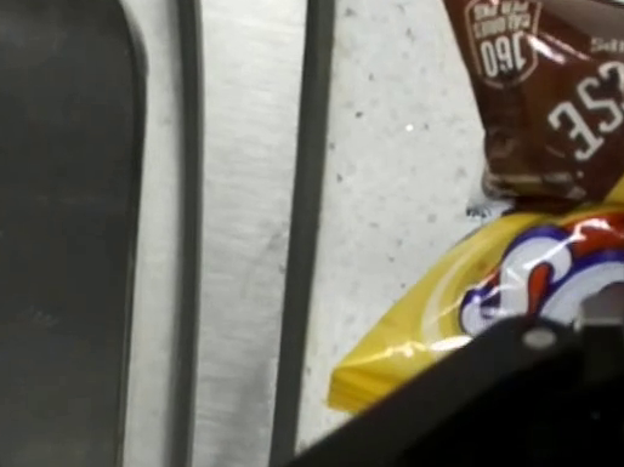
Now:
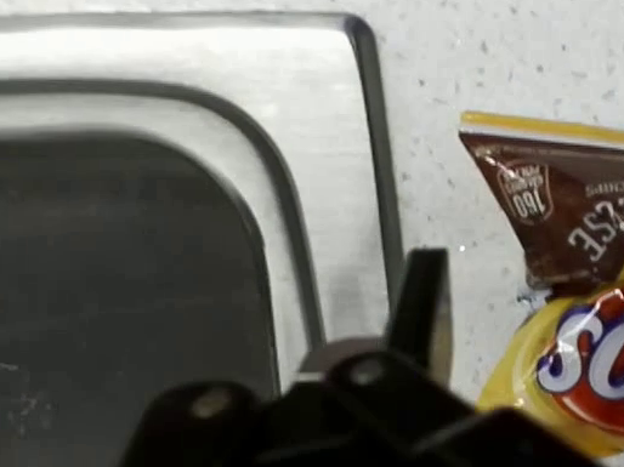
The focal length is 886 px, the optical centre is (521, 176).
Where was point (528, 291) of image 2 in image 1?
[483, 202]
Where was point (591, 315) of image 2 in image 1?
[561, 246]
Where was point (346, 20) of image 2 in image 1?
out of view
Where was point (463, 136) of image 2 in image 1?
out of view
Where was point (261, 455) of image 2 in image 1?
on the gripper
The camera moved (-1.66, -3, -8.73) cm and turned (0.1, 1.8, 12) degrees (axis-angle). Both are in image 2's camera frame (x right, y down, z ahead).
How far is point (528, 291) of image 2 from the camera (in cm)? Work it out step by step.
In image 1: (483, 202)
Lens distortion: small
Corrected for the turn = (483, 202) rotated by (-0.1, -1.8, -12) degrees = (462, 214)
Shift in y = 214 − 291 = -77 px
Pixels from centre = 214 − 176 = 38 px
Depth = (focal length × move down − pixels from centre × move ahead) ÷ shift = (886 × (-3) − 38 × (-8.73)) ÷ (-77) = (-2658 − (-331.74)) ÷ (-77) = -2326.26 ÷ (-77) = 30.2 cm
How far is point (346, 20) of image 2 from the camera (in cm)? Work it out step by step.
In image 1: out of view, so can't triangulate
Estimated depth ≈ 29.2 cm
